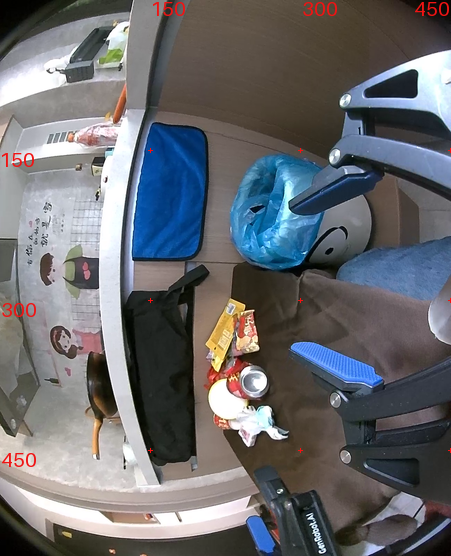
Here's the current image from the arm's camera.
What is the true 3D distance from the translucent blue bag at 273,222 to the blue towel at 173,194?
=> ~10.2 in
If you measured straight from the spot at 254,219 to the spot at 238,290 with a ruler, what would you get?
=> ~7.8 in
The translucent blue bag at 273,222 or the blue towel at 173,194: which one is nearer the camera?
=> the translucent blue bag
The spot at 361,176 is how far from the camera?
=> ~2.4 in
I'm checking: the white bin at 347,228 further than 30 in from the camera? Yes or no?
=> no
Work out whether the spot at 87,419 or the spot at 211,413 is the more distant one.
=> the spot at 87,419
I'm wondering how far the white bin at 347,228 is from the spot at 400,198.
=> ~6.7 in
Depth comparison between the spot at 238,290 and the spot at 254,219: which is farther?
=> the spot at 238,290
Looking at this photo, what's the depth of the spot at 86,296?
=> ~35.0 in
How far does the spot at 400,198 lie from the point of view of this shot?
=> ~13.9 in
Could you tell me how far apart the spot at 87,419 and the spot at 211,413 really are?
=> ~34.7 in
